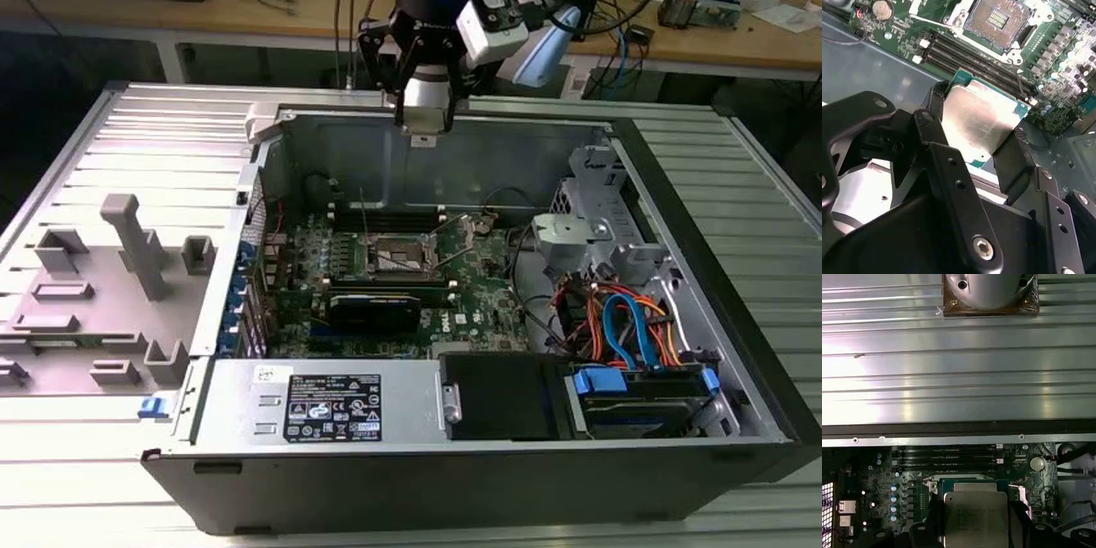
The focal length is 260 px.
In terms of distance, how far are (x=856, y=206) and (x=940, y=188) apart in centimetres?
35.6

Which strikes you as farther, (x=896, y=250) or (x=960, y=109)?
(x=960, y=109)

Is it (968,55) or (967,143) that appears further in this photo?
(968,55)

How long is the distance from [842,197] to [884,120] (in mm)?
329

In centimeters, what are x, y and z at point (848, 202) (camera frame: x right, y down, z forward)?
(-16.3, 9.7, 38.4)

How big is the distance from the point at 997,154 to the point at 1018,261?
89 millimetres

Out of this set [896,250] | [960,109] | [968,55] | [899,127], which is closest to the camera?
[896,250]

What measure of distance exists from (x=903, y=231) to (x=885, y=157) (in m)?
0.05

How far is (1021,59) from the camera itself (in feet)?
1.00

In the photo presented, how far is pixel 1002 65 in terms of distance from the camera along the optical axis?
0.31 meters

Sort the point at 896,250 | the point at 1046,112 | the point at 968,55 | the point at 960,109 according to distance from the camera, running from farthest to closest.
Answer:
the point at 1046,112
the point at 968,55
the point at 960,109
the point at 896,250

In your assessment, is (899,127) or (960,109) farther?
(960,109)

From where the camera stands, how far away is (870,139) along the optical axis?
0.344 ft

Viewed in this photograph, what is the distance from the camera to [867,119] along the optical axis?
95 mm

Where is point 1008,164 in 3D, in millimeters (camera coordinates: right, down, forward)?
(27, 15, 146)

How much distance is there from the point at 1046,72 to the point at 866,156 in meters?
0.27

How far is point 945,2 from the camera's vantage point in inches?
10.69

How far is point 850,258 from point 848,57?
9.50 inches

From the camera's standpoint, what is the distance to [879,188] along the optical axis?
43.1 cm

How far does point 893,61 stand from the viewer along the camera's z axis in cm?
29.6

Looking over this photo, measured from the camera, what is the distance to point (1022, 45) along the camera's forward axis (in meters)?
0.29

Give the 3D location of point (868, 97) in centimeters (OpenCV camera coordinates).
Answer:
(-3.7, -1.6, 10.7)

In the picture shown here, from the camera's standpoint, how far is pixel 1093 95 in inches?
12.86
